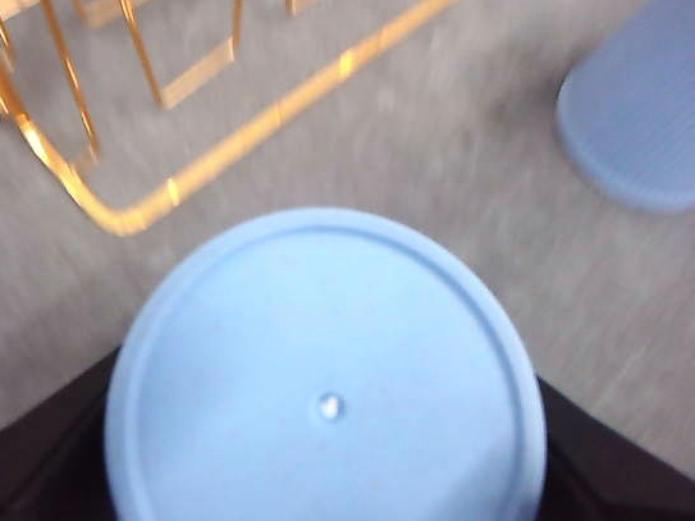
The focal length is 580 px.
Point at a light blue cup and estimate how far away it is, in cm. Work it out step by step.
Position in the image: (320, 370)
Endpoints: (117, 364), (530, 364)
Span in the image = 530 - 117 = 413 px
Physical span: about 5.4 cm
Distance = focal length * physical span / span in the image = 580 * 5.4 / 413 = 7.6 cm
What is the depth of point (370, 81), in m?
0.280
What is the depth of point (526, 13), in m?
0.310
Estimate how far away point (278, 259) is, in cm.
8.2
